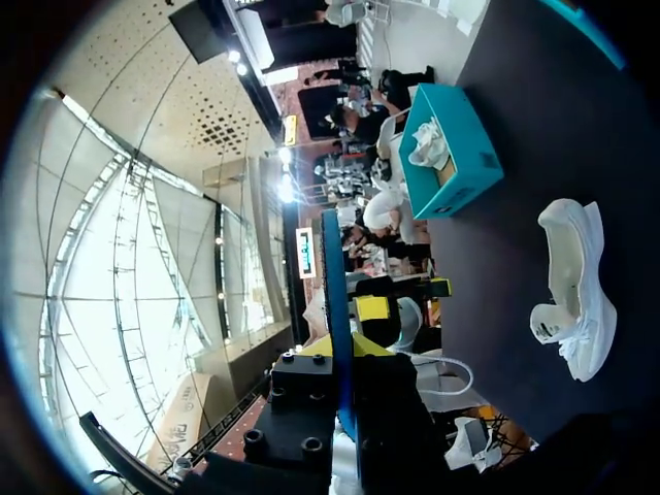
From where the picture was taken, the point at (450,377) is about 89.2 centimeters away.
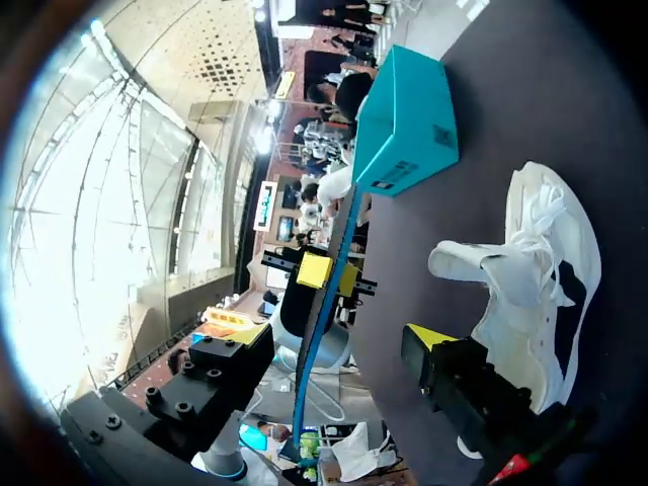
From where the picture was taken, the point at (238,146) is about 551.3 centimeters away.
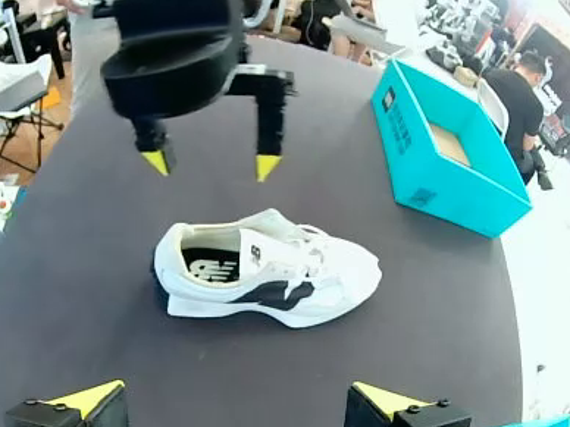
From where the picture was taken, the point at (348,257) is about 37.3 centimeters away.
